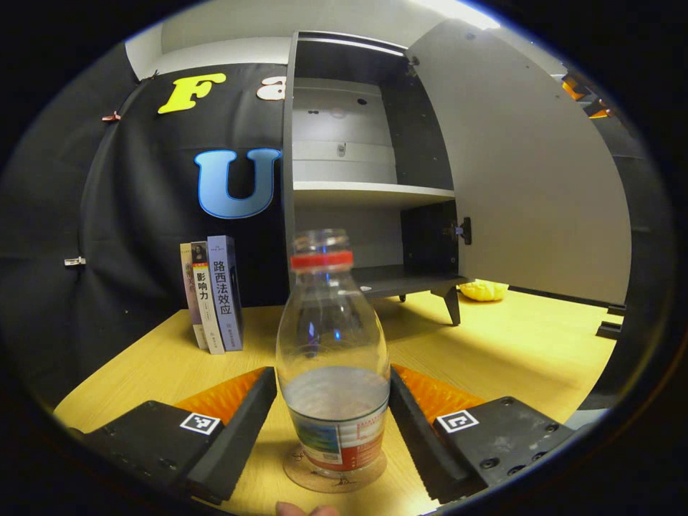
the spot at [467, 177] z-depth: 0.399 m.
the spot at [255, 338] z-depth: 0.471 m.
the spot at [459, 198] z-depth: 0.435 m.
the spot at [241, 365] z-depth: 0.345 m.
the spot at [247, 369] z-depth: 0.332 m.
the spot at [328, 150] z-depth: 0.625 m.
